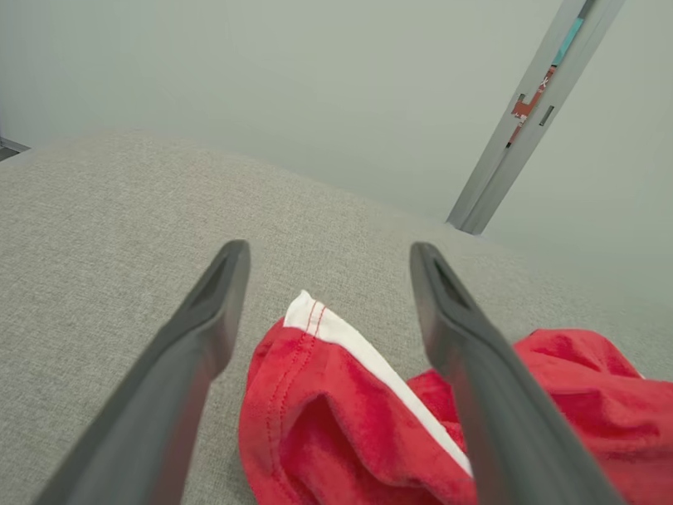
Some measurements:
Operator: Looking at this photo, what's the depth of point (240, 226)? Round it. Reply in plain English.
Robot: I'd say 33 cm.
Operator: Say whether point (559, 302) sits closer to the lens than point (31, 232) does.
Robot: No
Operator: Depth of point (430, 21) from the viewer? Round it. Reply in plain English.
Robot: Roughly 62 cm from the viewpoint.
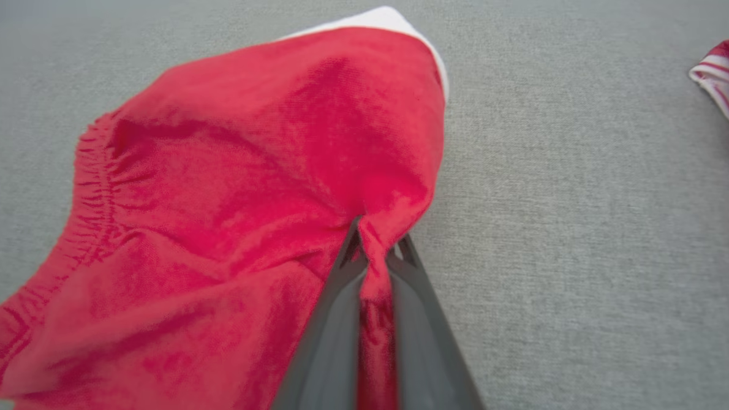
Operator: Looking at this photo, what's the depth of point (655, 101)? Round it. Reply in plain English.
Robot: I'd say 17 cm.
Operator: Say whether point (631, 30) sits closer to the lens than point (528, 316) does.
Robot: No
Operator: Depth of point (589, 155) from the viewer? Round it. Reply in plain English.
Robot: Roughly 15 cm from the viewpoint.
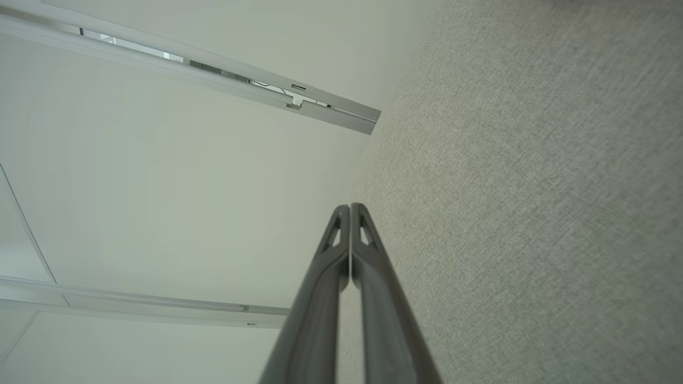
Operator: Looking at this photo, what's the depth of point (106, 212)? Round it. Reply in plain English.
Robot: I'd say 84 cm.
Operator: Say whether point (435, 230) sits closer to the lens than point (84, 113) does.
Robot: Yes
Operator: Depth of point (278, 18) from the viewer? Round it. Reply in plain English.
Robot: Roughly 57 cm from the viewpoint.
